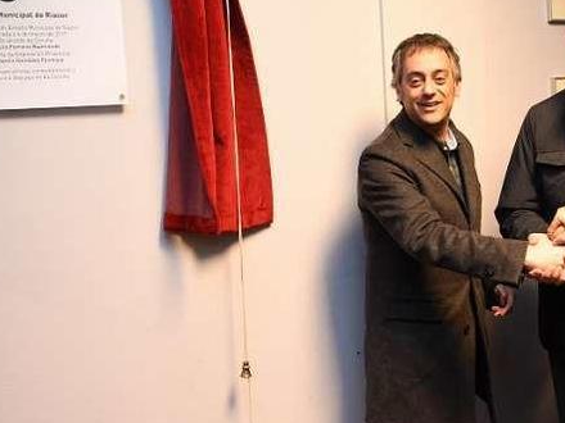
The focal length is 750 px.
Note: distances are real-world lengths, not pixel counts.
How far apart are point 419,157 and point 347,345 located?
626 mm

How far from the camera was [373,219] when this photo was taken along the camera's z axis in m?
1.85

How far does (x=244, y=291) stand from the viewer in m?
1.99

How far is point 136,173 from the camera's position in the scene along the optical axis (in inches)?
73.2

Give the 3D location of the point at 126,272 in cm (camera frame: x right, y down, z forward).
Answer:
(-37, 15, 186)

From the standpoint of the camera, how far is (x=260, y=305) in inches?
78.9

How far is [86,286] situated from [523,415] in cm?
146

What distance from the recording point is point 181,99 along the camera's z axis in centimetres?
185

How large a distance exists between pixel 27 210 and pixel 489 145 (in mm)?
1345

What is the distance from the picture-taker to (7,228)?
5.78 feet

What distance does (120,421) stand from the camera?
1.88 metres

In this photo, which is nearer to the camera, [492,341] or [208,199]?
[208,199]

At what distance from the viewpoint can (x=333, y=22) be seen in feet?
6.72

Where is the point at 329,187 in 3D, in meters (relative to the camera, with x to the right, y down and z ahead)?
(0.13, -0.07, 2.07)

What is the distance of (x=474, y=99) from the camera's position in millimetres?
2272

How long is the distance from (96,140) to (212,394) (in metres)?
0.70

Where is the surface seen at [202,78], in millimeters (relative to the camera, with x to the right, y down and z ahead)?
(-183, -309, 1797)

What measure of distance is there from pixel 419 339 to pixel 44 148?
0.97 m

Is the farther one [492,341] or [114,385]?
[492,341]

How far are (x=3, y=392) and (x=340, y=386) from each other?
0.86m
